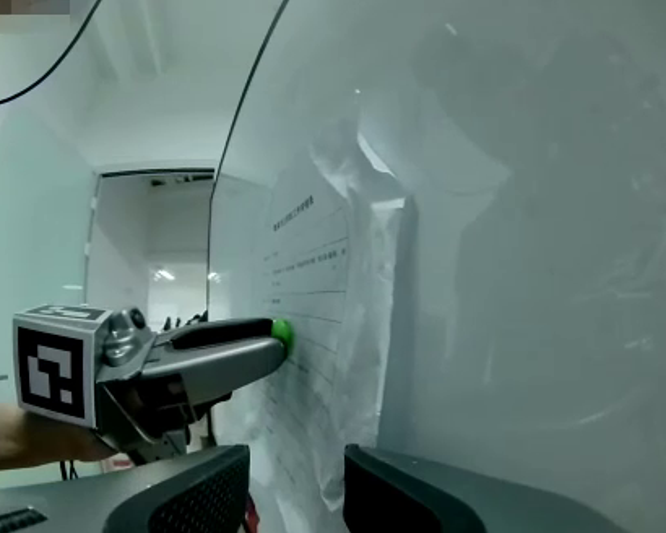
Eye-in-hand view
1. Guess how far the point near [283, 335] is from the lens. No need to be exact.
Around 172mm.
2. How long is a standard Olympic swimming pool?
50 metres
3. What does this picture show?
It shows a gripper reaching toward a printed sheet on a glossy, pale upright surface in a white room.
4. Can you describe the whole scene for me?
A glossy, pale board or panel fills much of the view, with a printed sheet in a clear, wrinkled cover against it. On the left, a hand-held gripper with a black-and-white square marker reaches toward the sheet, with a bit of green at its tip. Behind it are pale walls and an open doorway, and dark gripper jaws show along the bottom edge.
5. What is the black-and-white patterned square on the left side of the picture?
It is a square printed marker on the side of a box-shaped part of a gripper.
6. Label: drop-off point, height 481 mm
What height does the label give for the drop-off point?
The label gives a height of 481 mm.
